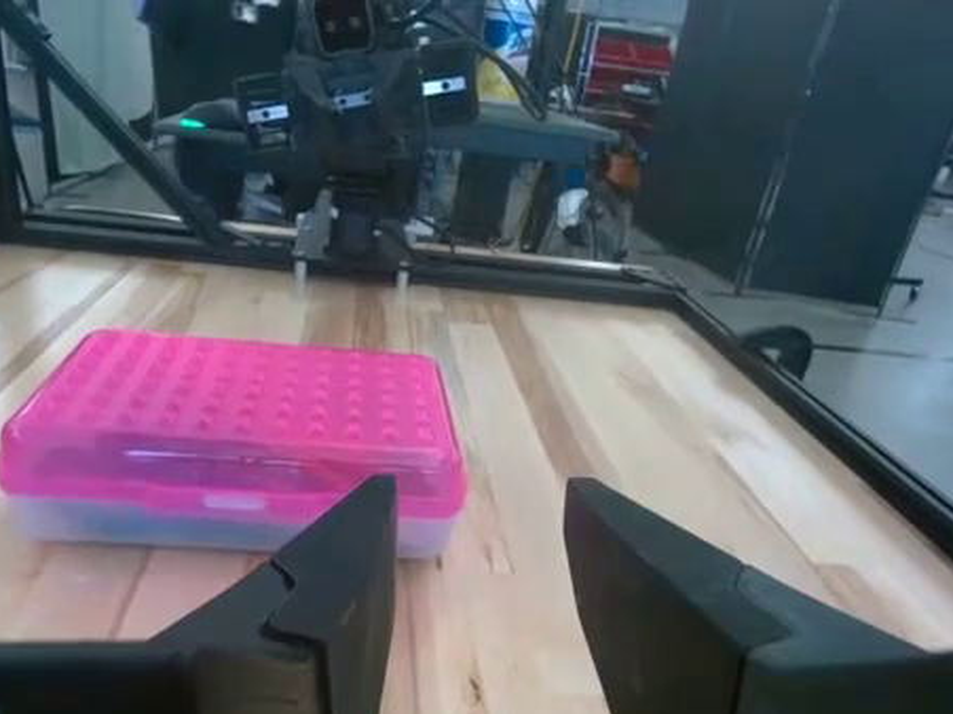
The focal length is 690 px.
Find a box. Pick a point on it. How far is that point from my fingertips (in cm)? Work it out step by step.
Where the fingertips would meet: at (482, 501), depth ≈ 10.9 cm
Box: at (189, 442), depth ≈ 30.1 cm
Ahead = object depth - fingertip depth = 30.1 - 10.9 = 19.2 cm
Right of the fingertips ≈ -11.1 cm
Down from the fingertips ≈ 0.7 cm
Distance = sqrt(ahead^2 + right^2 + down^2) = sqrt(19.2^2 + (-11.1)^2 + 0.7^2) = 22.2 cm
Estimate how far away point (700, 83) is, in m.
4.317
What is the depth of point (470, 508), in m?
0.388
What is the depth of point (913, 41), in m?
3.378
